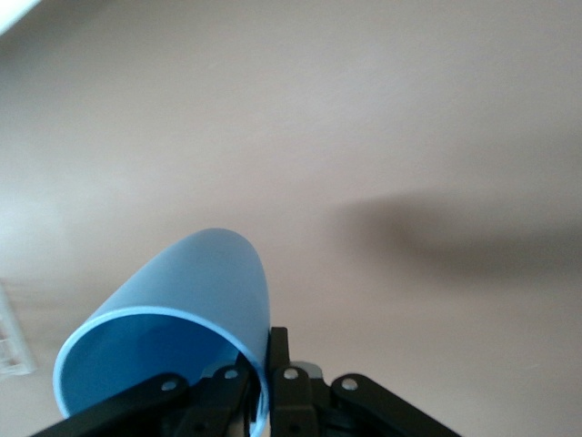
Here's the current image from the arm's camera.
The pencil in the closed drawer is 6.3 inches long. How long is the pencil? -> 6.3 inches
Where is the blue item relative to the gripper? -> The blue cup is held between the black gripper's fingers, with its rim around one of them.
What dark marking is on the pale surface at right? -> a blurry shadow
In this picture, how far from the camera is the cup at (186, 305) (mm)? -> About 114 mm from the camera.
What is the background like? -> It is a plain, pale greyish-beige surface with soft shadows.
